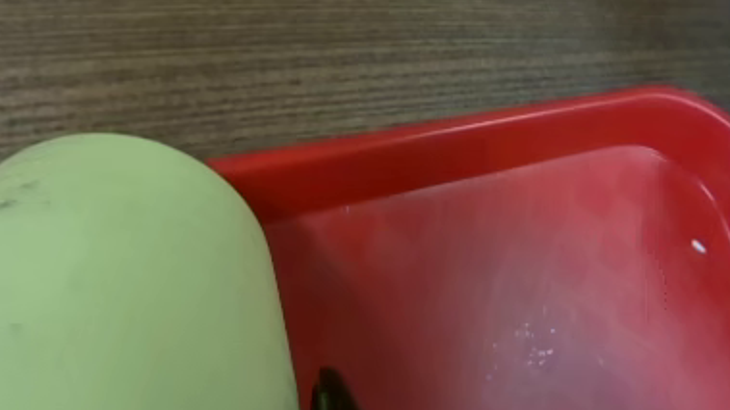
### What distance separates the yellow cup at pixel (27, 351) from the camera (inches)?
About 2.7 in.

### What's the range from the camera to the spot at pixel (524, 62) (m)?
0.199 m.

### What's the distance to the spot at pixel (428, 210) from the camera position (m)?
It's 0.171 m away.

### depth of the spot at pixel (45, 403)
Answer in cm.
Depth: 6.3 cm.

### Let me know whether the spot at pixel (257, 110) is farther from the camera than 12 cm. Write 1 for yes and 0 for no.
1

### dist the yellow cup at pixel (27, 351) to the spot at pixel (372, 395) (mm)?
Estimated: 99 mm.

